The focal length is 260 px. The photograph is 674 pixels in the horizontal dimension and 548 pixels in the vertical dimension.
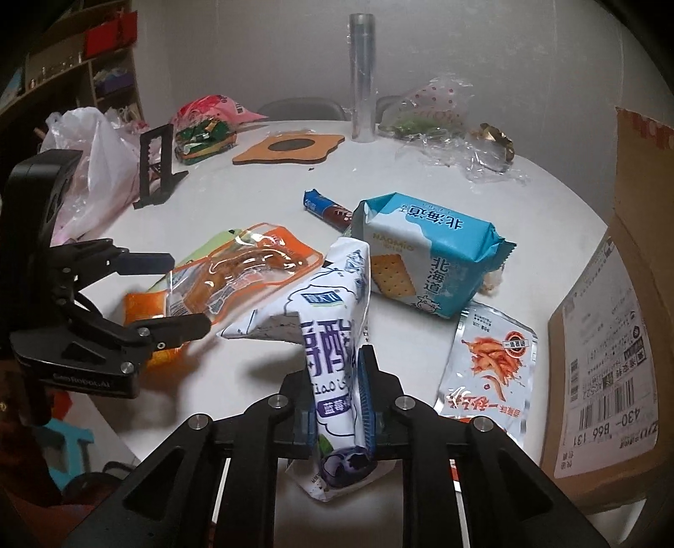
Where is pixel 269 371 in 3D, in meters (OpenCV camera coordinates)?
(-0.042, 0.054, 0.156)

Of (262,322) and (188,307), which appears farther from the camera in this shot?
(188,307)

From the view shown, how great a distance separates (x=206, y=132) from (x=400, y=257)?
0.541m

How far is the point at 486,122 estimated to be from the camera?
0.789m

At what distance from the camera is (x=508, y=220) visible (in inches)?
10.95

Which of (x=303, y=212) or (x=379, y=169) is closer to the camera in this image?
(x=303, y=212)

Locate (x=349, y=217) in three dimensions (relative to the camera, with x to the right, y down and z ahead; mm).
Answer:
(13, -68, 247)

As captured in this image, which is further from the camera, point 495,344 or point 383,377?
point 495,344

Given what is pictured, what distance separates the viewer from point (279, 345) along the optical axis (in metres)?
0.169

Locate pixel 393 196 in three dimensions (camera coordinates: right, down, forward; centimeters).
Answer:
(3.7, -5.9, 15.9)

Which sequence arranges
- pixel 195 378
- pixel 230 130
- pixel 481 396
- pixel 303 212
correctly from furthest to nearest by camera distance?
pixel 230 130
pixel 303 212
pixel 195 378
pixel 481 396

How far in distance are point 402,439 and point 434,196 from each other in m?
0.316

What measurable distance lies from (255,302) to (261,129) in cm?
68.8

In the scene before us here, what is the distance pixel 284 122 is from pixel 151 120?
1.119m

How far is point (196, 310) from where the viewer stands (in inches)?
6.88

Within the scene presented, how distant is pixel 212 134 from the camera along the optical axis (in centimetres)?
45.4

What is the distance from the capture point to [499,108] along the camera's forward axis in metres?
0.718

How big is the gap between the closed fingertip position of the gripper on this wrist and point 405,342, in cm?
5.9

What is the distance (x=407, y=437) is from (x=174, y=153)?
0.724 metres

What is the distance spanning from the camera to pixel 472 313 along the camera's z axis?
16.9cm

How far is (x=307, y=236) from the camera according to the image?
25.2 cm

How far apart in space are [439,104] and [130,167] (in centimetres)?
59.1

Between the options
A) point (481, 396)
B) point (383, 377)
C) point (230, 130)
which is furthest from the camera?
point (230, 130)

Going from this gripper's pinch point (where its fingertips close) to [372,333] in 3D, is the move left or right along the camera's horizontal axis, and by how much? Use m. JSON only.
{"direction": "right", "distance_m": 0.023}

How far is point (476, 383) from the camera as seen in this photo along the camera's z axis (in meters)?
0.136

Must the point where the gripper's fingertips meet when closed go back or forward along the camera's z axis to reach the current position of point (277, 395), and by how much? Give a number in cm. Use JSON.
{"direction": "back", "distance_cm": 4.7}

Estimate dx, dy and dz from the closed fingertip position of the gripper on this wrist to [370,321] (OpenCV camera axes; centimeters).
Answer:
(2.3, -1.2, 5.1)
